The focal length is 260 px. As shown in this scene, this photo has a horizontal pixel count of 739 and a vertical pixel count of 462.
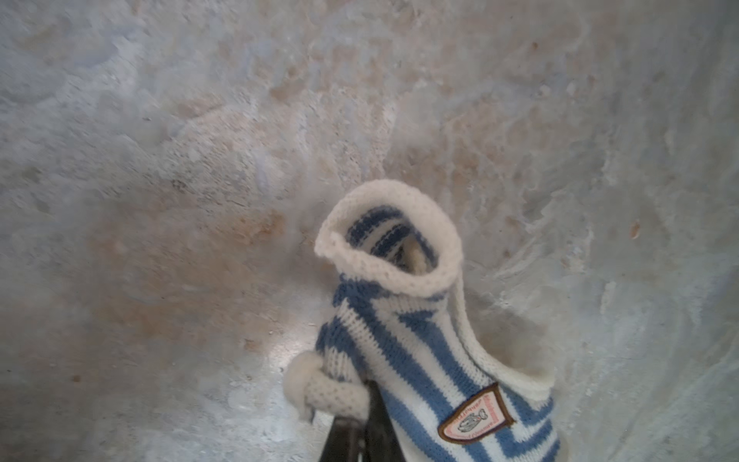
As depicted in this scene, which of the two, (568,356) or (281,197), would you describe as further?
(568,356)

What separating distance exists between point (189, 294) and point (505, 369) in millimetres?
170

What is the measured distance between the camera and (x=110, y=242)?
12.4 centimetres

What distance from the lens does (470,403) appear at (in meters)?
0.127

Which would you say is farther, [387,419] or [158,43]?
[158,43]

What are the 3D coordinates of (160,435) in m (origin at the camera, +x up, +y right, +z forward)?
(-0.097, -0.109, 0.144)

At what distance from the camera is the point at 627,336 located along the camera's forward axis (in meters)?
0.177

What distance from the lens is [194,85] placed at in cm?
11.7

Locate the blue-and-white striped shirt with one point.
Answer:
(420, 340)

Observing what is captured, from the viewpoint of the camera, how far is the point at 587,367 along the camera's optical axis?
0.580 feet

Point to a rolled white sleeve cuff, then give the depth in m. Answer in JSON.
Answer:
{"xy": [320, 394], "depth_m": 0.077}

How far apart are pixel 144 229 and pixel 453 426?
0.175m

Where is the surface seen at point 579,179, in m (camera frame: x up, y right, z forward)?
(0.038, 0.131, 0.151)

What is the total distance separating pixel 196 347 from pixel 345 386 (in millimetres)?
102

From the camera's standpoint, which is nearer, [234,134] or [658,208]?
[234,134]

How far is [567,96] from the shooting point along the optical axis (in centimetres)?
14.1

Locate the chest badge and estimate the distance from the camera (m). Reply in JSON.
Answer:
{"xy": [475, 415], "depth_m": 0.129}

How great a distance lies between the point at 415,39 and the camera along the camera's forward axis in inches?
4.96

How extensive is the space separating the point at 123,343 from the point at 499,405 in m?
0.197

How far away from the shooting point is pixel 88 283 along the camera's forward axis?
0.126 meters

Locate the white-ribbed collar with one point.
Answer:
(389, 236)
